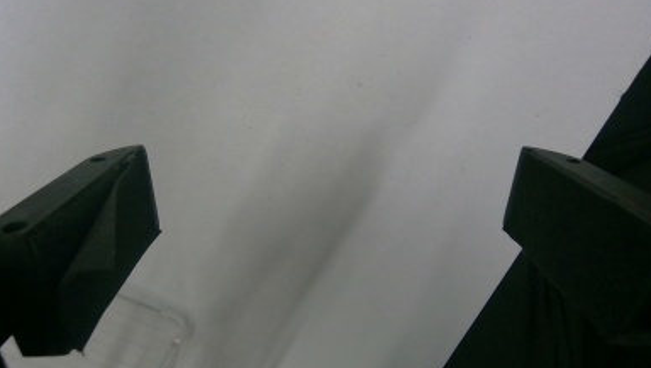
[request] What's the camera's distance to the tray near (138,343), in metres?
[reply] The tray near (138,343) sits about 0.154 metres away.
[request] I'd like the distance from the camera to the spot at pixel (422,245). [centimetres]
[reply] 16.0 centimetres from the camera.
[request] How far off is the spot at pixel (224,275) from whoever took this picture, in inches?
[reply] About 6.0 inches.
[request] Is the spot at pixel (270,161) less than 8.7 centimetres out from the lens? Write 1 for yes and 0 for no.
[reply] 0
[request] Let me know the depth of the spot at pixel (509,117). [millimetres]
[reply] It's 152 millimetres away.
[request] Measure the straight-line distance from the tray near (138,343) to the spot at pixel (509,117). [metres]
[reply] The distance is about 0.182 metres.
